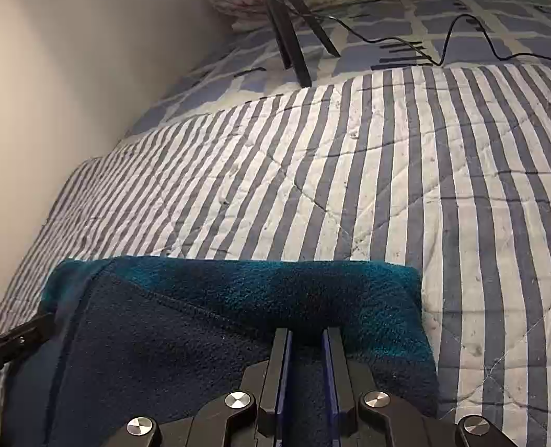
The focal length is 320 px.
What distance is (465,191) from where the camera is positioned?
18.4 centimetres

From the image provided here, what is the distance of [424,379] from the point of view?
3.76 inches

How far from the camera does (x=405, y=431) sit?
58 mm

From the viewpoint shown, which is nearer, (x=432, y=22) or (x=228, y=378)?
(x=228, y=378)

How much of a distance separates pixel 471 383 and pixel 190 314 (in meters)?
0.131

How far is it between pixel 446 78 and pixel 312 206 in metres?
0.200

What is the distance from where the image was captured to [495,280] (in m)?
0.139

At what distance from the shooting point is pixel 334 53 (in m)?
0.447

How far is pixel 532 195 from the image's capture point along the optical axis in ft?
0.519

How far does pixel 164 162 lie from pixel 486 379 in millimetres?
384

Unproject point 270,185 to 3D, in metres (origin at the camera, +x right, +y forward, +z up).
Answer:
(-0.004, 0.265, 0.032)

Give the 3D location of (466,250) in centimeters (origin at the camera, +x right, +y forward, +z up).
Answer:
(10.6, 15.8, -1.3)

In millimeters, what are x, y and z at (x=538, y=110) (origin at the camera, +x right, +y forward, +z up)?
(220, 199, 107)

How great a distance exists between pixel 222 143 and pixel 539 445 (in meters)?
0.367

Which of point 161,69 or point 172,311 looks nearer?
point 172,311

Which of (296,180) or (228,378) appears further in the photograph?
(296,180)

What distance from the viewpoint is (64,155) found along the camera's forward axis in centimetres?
53.7

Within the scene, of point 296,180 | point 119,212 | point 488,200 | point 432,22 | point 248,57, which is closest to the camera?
point 488,200

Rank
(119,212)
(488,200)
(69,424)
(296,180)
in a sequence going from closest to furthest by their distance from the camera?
(69,424), (488,200), (296,180), (119,212)

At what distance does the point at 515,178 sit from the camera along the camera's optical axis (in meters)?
0.172

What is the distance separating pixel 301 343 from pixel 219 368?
0.113ft

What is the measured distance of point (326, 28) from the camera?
589 mm

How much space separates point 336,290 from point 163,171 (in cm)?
30.0
